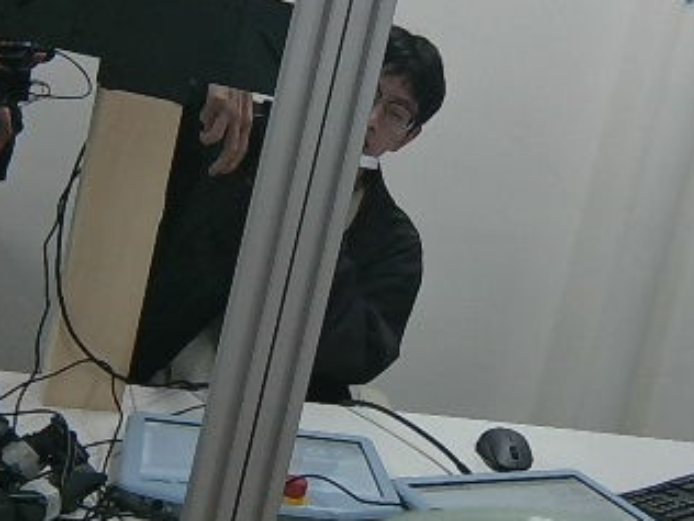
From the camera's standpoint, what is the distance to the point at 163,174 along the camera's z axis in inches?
49.48

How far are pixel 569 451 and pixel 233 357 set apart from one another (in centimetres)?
94.7

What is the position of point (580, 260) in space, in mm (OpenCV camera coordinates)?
(694, 1, 2994)

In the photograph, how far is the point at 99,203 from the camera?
48.94 inches

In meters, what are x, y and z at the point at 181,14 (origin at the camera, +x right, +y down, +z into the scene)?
(-0.196, -0.292, 1.218)

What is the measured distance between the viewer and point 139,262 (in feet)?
4.171

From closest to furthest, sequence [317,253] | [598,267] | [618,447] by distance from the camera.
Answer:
1. [317,253]
2. [618,447]
3. [598,267]

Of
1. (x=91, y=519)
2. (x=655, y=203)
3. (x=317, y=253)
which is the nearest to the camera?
(x=317, y=253)

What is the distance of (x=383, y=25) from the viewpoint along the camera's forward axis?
662 millimetres

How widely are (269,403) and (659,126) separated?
7.077ft

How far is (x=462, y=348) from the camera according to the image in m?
2.971

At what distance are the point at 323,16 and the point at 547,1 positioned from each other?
227.3cm

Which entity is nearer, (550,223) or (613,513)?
(613,513)

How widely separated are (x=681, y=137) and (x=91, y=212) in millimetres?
1818

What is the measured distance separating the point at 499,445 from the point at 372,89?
2.764 ft

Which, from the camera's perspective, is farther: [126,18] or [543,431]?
[543,431]

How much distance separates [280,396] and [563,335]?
2.433m

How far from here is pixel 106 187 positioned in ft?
4.070

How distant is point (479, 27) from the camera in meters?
2.745

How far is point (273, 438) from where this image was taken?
0.710m

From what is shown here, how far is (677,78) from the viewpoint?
257.8 centimetres

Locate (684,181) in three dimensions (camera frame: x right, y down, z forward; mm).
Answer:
(890, -208, 2636)

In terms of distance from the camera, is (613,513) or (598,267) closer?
(613,513)
